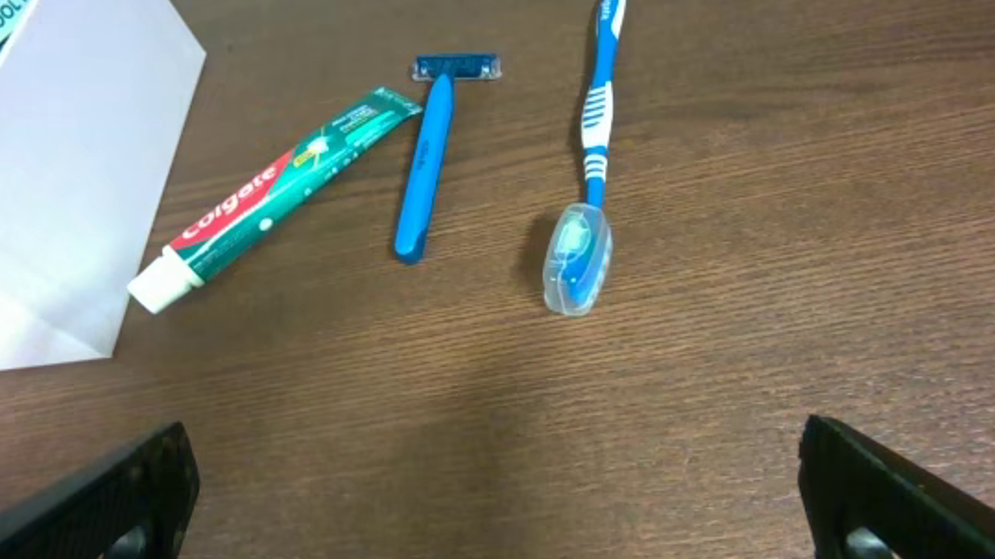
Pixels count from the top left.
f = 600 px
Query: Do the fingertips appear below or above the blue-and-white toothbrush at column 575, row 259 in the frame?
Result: The fingertips appear below the blue-and-white toothbrush at column 575, row 259 in the frame.
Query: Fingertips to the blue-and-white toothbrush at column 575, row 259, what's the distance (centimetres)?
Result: It's 12.0 centimetres.
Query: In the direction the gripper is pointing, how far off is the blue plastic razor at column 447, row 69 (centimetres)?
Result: Roughly 22.9 centimetres.
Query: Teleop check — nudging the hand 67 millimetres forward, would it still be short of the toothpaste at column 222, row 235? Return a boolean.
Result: True
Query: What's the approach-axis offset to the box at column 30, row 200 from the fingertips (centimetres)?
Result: That'd be 12.7 centimetres.
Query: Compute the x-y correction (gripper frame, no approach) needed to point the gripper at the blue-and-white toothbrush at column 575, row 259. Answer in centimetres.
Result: The gripper should go 3.1 centimetres right and 2.2 centimetres down.
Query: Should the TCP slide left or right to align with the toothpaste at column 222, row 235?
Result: Left, no doubt.
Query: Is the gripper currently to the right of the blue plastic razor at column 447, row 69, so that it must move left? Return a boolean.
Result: True
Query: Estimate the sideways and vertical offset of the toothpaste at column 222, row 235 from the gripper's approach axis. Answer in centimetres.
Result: To center the toothpaste at column 222, row 235 on the tool axis, the gripper moves 10.7 centimetres left and 3.0 centimetres down.
